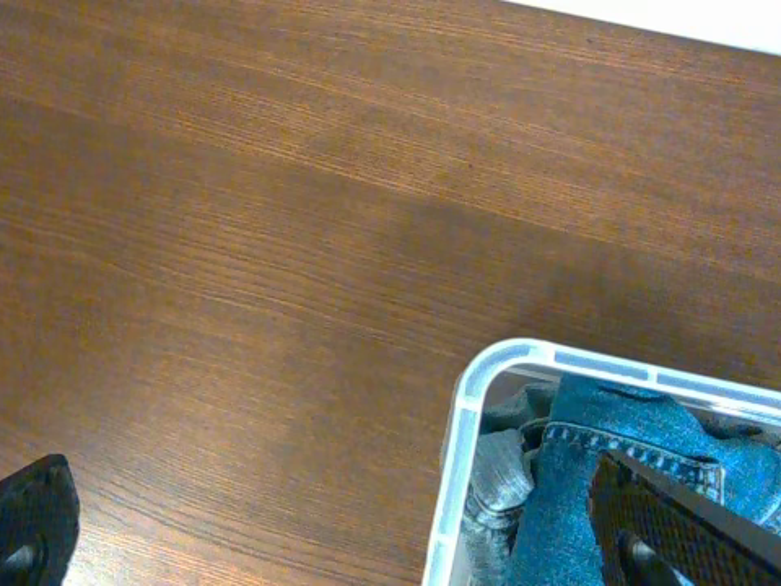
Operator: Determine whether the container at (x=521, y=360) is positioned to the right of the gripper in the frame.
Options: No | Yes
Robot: Yes
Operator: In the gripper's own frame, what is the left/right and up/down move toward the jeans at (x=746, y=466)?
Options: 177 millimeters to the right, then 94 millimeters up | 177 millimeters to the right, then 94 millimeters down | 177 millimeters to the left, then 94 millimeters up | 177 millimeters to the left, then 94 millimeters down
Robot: 177 millimeters to the right, then 94 millimeters down
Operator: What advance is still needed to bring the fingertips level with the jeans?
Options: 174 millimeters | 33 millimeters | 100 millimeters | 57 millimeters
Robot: 100 millimeters
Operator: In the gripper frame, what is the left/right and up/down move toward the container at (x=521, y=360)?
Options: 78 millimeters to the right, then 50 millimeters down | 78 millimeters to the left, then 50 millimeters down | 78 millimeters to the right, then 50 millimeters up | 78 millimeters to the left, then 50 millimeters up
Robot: 78 millimeters to the right, then 50 millimeters down
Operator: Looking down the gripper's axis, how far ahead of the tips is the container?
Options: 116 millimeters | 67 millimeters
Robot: 116 millimeters
